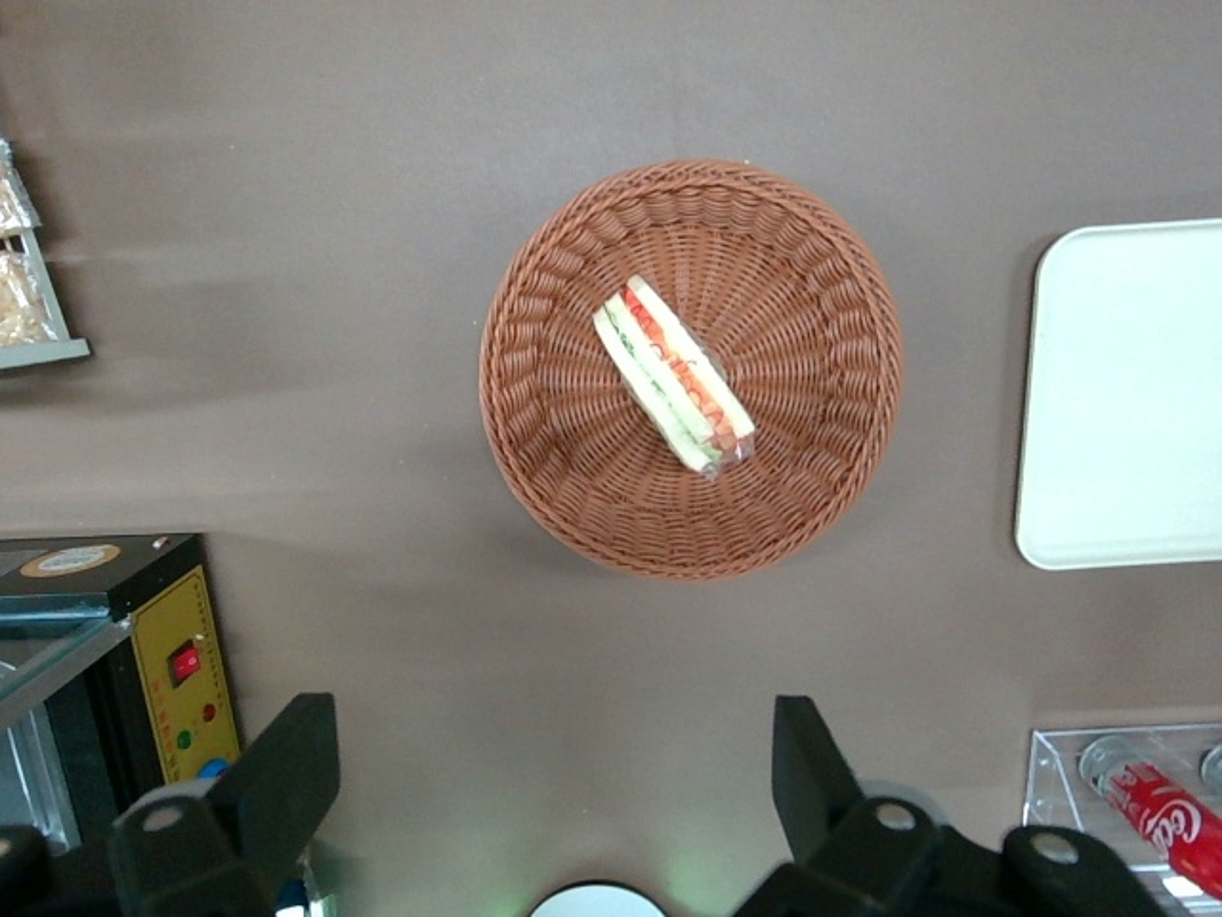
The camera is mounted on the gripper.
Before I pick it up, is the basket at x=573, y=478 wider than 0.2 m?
yes
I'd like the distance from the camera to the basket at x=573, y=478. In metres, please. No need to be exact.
0.57 m
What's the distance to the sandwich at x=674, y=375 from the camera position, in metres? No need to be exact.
0.48 m
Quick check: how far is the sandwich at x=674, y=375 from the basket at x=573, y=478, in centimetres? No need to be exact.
14 cm
